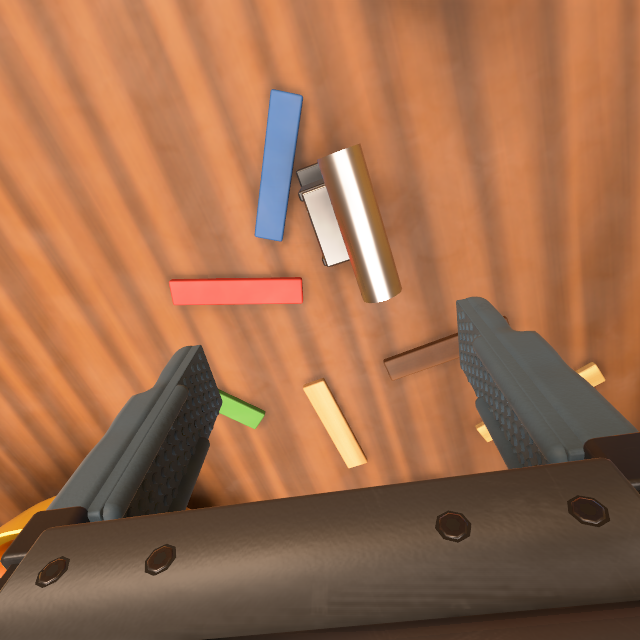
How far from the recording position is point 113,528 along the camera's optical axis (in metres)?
0.067

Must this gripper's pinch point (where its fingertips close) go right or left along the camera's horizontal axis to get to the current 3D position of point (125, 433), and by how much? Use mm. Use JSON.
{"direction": "left", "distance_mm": 57}

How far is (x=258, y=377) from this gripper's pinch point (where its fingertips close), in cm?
30.1

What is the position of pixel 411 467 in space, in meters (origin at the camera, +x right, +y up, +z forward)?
(0.113, -0.182, 0.492)

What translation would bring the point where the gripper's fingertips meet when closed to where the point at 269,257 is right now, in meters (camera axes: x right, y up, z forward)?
(-0.053, 0.073, 0.228)

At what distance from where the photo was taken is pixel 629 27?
29.5cm

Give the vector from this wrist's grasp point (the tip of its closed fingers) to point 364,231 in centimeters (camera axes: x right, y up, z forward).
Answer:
(2.7, 7.6, 12.9)

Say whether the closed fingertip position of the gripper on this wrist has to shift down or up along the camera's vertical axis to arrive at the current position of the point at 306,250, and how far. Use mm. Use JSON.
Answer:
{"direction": "up", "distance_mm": 79}

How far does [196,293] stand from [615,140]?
15.31 inches

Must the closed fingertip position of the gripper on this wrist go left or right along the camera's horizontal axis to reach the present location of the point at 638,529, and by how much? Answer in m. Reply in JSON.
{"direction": "right", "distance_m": 0.036}

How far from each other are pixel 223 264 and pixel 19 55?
0.732 ft

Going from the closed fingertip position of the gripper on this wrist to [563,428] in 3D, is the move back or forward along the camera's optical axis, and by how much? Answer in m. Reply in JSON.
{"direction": "back", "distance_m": 0.073}

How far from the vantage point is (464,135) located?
330 mm

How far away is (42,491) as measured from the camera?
1.743 ft

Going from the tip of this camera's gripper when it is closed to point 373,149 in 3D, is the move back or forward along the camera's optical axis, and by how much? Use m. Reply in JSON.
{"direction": "forward", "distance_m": 0.184}

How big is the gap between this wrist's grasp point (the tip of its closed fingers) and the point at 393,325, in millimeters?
265

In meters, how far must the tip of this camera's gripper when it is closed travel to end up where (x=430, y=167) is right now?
0.254

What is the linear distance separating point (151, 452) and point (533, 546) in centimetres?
8.8

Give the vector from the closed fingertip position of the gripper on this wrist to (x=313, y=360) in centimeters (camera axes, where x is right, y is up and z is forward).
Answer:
(-1.1, -3.0, 27.6)

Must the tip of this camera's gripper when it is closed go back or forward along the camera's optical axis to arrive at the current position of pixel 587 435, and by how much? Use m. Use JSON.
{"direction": "back", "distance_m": 0.077}
